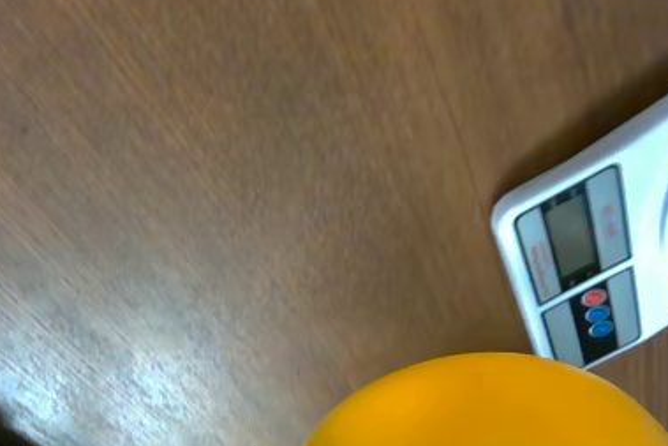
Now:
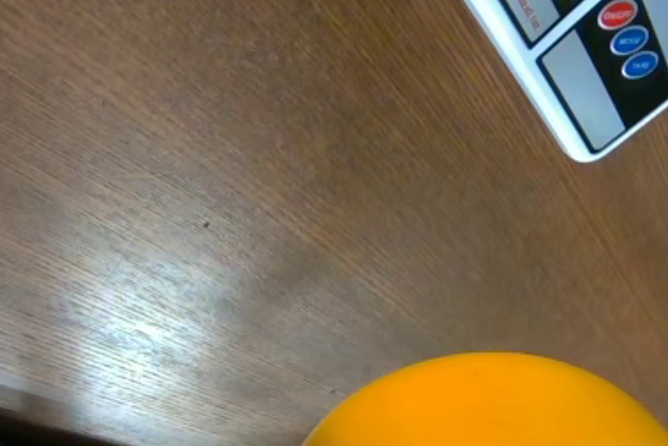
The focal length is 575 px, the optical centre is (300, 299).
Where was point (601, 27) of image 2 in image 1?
[583, 303]
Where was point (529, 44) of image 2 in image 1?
[539, 304]
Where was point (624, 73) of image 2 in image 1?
[590, 332]
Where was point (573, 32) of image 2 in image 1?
[566, 302]
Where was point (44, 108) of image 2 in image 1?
[236, 278]
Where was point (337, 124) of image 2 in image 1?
[406, 323]
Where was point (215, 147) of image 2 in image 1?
[327, 322]
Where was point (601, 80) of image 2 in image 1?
[576, 333]
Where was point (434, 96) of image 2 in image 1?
[470, 318]
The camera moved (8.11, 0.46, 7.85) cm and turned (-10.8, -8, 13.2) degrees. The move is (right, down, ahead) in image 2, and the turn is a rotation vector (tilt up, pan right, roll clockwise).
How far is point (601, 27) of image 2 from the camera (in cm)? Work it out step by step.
Match in image 1: (583, 303)
Lens distortion: small
With the camera's turn undone = (583, 303) rotated by (10.8, 8, -13.2) degrees = (680, 107)
Shift in y = 107 − 27 = 80 px
Pixels from centre = 107 − 299 = -192 px
Depth = (focal length × move down − pixels from centre × move ahead) / shift = (575 × 0.46 − (-192) × 7.85) / 80 = (264.5 − (-1507.2)) / 80 = 1771.7 / 80 = 22.1 cm
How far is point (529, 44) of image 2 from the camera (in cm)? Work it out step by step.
Match in image 1: (539, 304)
Lens distortion: small
With the camera's turn undone = (539, 304) rotated by (10.8, 8, -13.2) degrees = (628, 121)
Shift in x = 628 − 529 = 99 px
Pixels from centre = 628 − 300 = 328 px
Depth = (focal length × move right − pixels from centre × move ahead) / shift = (575 × 8.11 − 328 × 7.85) / 99 = (4663.25 − 2574.8) / 99 = 2088.45 / 99 = 21.1 cm
